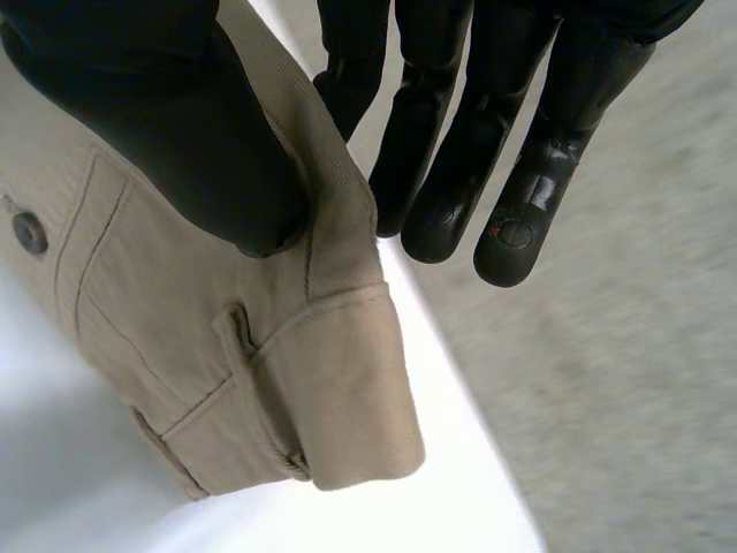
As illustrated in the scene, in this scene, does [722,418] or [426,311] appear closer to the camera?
[722,418]

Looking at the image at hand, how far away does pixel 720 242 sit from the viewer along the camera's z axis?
0.535 meters

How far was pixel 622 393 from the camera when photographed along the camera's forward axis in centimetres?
60.5

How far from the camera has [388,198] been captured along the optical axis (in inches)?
5.56

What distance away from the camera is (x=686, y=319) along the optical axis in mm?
560

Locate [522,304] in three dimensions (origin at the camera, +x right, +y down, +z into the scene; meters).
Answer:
(0.230, 0.047, 0.661)

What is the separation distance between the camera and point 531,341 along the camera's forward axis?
0.660m

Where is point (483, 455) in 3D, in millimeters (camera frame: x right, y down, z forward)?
(173, 266, 658)

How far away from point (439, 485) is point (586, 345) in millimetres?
279

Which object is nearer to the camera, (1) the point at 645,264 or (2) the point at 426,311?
(1) the point at 645,264

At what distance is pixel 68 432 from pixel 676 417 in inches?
26.00

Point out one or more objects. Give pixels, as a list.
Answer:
- dark button [29,230]

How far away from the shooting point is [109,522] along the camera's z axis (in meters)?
0.267

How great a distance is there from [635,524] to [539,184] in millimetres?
696

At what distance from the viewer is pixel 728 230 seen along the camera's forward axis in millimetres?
530

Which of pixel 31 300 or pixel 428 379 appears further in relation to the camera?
pixel 428 379

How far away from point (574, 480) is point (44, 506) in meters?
0.647

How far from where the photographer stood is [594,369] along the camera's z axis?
24.40 inches
